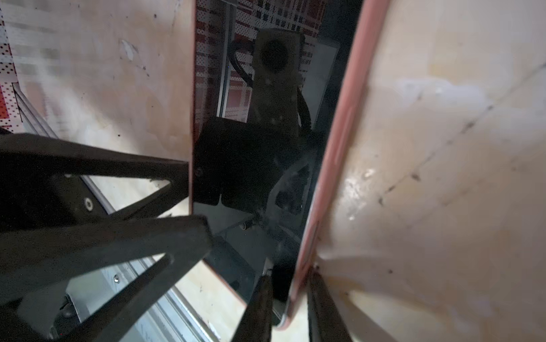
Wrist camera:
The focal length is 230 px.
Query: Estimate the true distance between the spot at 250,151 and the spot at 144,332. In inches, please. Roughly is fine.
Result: Roughly 11 in.
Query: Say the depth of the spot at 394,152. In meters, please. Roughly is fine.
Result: Roughly 0.06 m.
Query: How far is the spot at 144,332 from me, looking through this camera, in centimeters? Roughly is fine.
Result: Roughly 27 cm.
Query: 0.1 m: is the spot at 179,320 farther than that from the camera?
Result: Yes.
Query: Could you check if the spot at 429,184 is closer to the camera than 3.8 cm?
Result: No.
